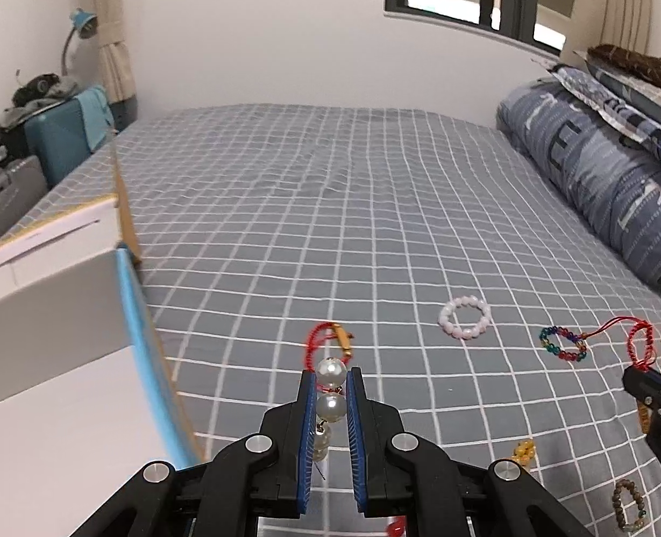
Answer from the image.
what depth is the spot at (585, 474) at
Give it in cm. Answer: ~20.0 cm
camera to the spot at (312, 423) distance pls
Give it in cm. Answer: ~8.9 cm
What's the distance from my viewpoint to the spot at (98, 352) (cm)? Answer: ~27.9 cm
